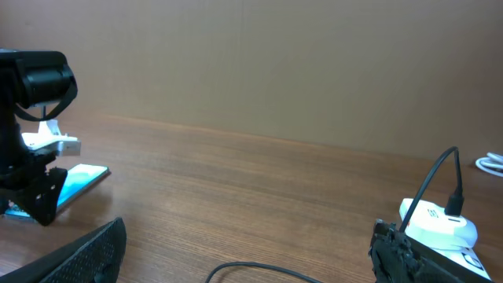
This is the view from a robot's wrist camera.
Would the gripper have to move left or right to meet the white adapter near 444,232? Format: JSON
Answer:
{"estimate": "right"}
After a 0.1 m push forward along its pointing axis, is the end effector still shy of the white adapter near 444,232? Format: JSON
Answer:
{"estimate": true}
